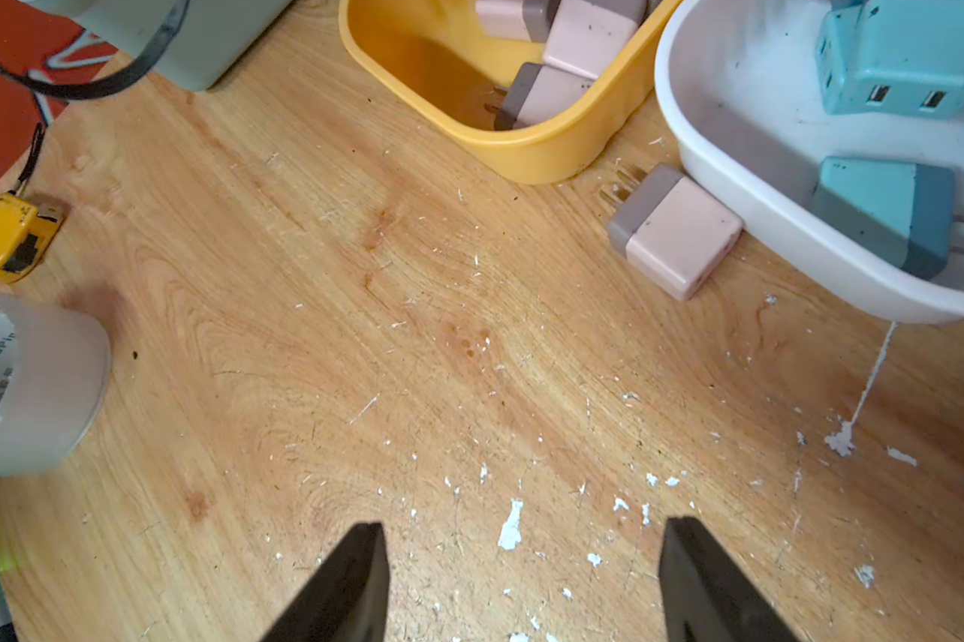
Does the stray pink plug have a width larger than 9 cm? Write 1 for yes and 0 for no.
0
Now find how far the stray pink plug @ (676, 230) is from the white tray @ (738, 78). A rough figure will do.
Around 9 cm
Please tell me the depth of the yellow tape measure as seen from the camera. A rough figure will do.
Around 36 cm
